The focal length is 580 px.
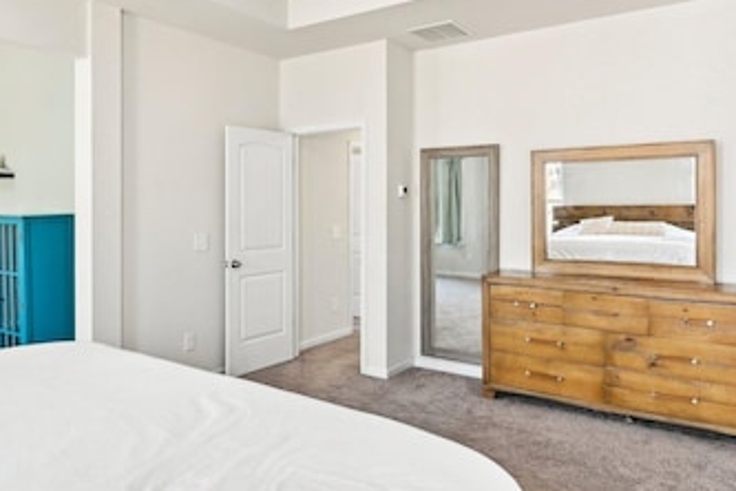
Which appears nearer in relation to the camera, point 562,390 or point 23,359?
point 23,359

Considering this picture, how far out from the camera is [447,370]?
15.3 feet

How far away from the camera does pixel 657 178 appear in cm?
380

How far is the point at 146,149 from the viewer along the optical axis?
3.86m

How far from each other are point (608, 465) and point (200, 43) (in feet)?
12.3

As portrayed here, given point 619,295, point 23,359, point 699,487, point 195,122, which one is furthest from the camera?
point 195,122

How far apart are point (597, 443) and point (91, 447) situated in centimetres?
279

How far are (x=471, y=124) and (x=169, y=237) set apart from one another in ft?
7.95

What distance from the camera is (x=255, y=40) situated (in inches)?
170

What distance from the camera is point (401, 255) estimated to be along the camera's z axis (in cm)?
463

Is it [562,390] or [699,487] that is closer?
[699,487]

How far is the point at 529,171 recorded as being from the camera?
4235 millimetres

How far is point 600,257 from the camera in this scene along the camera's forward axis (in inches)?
158

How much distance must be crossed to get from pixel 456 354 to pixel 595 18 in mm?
2645

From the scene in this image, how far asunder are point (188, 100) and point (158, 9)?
720mm

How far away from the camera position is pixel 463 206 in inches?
179

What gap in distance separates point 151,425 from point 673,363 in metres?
2.94

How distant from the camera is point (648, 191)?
3824mm

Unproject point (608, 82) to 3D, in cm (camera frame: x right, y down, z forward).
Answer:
(161, -111, 392)

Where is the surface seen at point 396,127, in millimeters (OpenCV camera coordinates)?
(213, -943, 4503)

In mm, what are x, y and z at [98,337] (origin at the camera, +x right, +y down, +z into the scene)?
(-1677, 557, 3527)

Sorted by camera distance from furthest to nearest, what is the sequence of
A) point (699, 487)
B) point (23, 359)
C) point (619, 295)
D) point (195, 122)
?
point (195, 122), point (619, 295), point (699, 487), point (23, 359)
